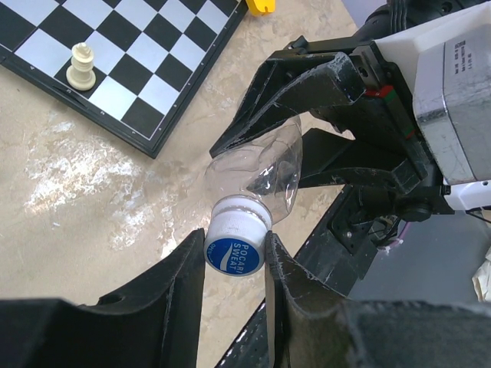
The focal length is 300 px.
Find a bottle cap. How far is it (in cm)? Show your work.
Position in the image: (241, 222)
Edges: (228, 274), (246, 196)
Span in the image = √((246 − 228)² + (274 − 196)²) = 80 px
Real span ≈ 3.9 cm
Distance from the camera = focal length × real span / span in the image = 300 × 3.9 / 80 = 14.6 cm
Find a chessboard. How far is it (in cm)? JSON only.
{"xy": [157, 47], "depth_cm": 34.7}
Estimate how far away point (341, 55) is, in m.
0.129
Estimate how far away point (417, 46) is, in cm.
11.5
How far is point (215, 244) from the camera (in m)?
0.137
